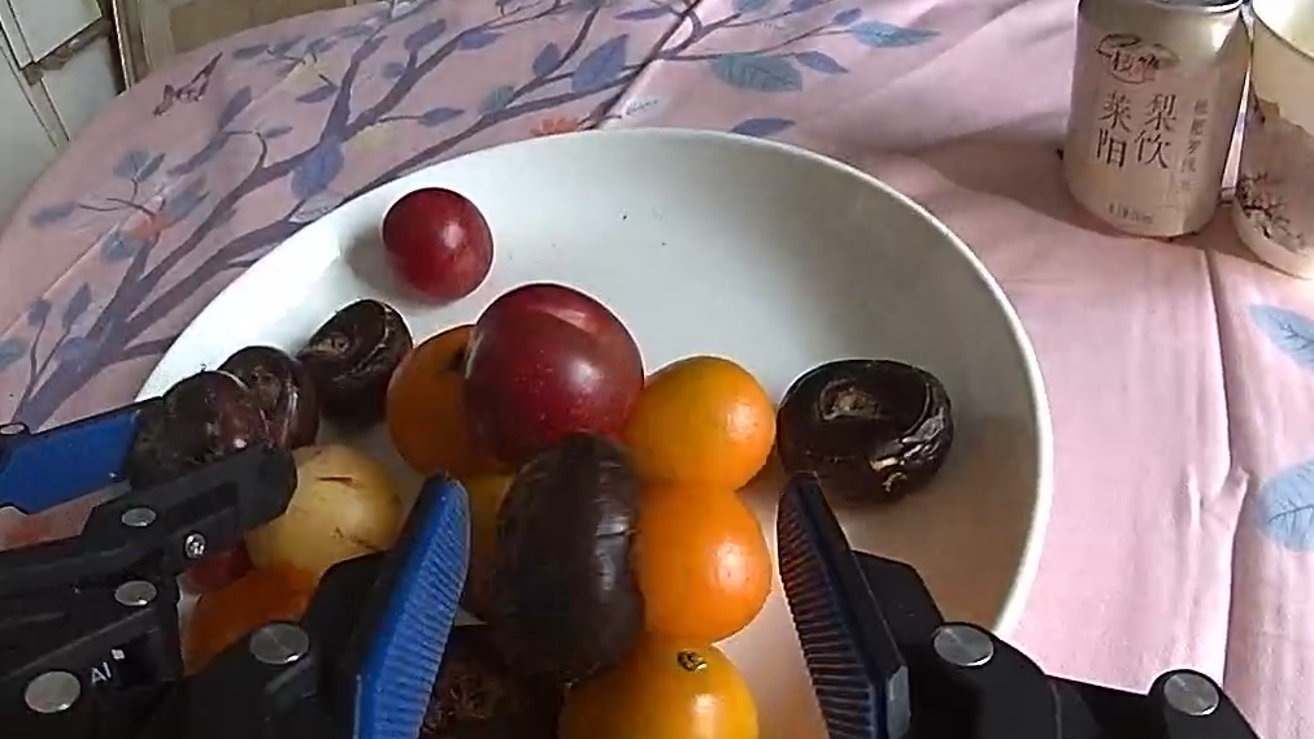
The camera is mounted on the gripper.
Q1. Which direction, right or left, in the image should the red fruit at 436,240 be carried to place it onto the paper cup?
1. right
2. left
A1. 1

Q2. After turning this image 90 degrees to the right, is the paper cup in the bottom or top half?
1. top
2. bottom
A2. 2

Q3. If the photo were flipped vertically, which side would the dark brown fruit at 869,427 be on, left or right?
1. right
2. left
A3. 1

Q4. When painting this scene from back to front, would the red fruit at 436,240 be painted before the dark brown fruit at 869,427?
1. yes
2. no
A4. 1

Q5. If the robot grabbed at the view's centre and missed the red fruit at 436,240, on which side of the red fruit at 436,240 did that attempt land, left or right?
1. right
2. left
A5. 1

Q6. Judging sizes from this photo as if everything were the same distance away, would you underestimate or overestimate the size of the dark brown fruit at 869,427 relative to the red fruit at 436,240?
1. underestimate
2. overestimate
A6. 2

